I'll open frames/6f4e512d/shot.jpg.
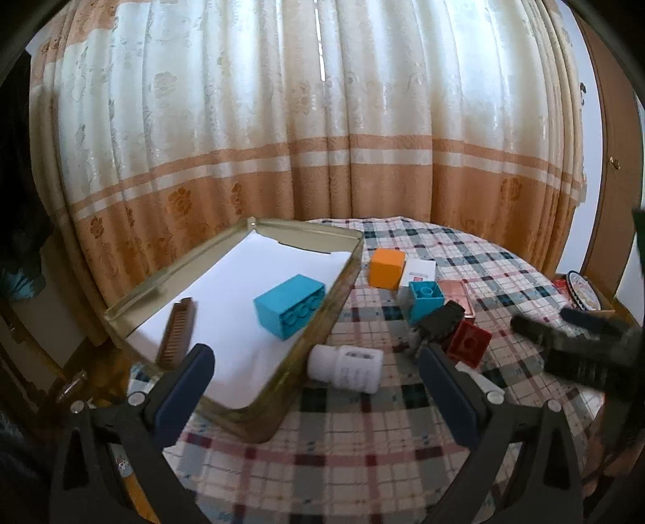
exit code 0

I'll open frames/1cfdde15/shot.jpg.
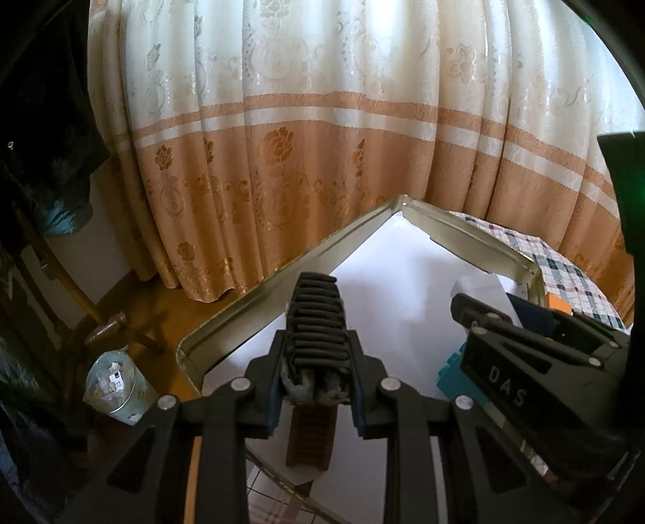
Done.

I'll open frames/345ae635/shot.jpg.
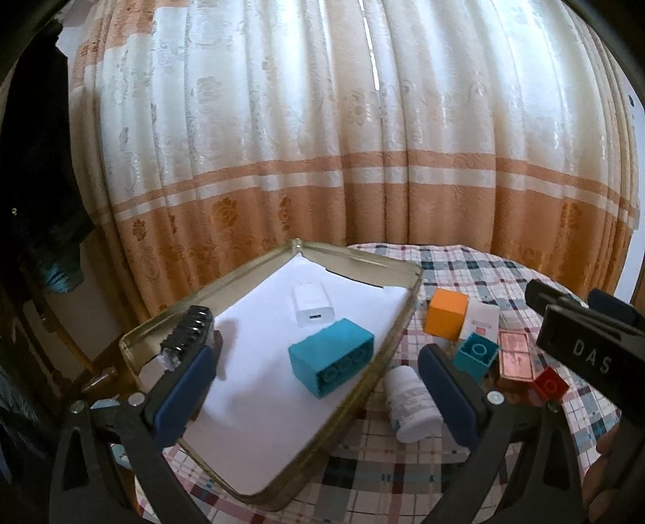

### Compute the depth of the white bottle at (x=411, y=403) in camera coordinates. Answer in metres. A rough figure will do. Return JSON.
{"value_m": 0.14}

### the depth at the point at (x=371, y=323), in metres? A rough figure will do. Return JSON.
{"value_m": 0.26}

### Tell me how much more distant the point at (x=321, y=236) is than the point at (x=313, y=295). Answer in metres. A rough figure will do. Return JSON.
{"value_m": 0.30}

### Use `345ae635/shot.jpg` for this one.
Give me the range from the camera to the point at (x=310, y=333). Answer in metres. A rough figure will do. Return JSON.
{"value_m": 0.25}

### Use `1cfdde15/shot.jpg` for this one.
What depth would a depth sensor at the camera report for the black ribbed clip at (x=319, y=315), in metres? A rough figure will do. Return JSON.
{"value_m": 0.11}

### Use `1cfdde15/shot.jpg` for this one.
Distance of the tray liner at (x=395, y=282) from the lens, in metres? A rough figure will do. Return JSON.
{"value_m": 0.22}

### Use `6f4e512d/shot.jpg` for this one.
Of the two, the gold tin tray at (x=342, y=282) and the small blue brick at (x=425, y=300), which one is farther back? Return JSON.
{"value": "gold tin tray"}

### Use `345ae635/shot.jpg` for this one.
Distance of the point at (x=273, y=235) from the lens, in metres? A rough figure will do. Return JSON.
{"value_m": 0.54}

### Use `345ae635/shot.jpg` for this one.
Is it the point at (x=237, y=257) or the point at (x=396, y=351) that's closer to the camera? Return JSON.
{"value": "point at (x=396, y=351)"}

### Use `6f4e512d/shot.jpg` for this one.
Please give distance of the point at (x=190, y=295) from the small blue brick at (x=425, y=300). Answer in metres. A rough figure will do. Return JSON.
{"value_m": 0.27}

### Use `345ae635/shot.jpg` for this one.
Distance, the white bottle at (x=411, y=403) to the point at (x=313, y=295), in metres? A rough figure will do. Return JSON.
{"value_m": 0.16}

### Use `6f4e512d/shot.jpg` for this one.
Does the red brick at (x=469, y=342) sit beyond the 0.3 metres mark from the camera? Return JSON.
{"value": false}

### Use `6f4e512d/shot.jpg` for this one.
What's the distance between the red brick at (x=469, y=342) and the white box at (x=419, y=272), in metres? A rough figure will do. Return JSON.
{"value_m": 0.13}

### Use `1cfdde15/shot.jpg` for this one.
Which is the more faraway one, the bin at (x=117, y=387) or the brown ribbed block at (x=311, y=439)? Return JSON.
{"value": "bin"}

